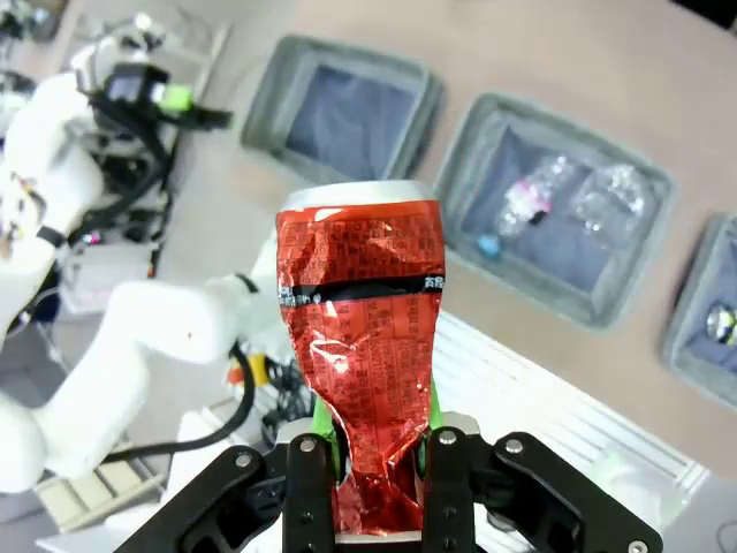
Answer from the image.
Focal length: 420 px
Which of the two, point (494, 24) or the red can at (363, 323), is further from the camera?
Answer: point (494, 24)
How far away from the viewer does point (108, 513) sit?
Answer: 2035 millimeters
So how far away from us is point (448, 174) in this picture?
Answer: 540 millimeters
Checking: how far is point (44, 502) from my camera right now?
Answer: 1803 millimeters
